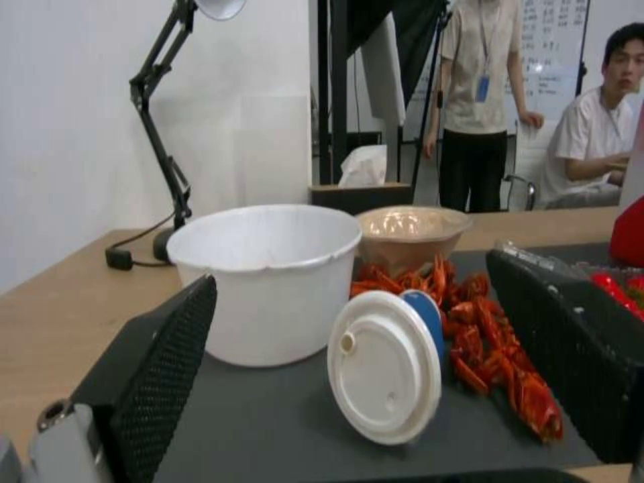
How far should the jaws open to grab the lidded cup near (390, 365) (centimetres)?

8.5 centimetres or so.

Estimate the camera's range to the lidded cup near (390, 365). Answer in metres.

The camera is 0.227 metres from the lidded cup near (390, 365).

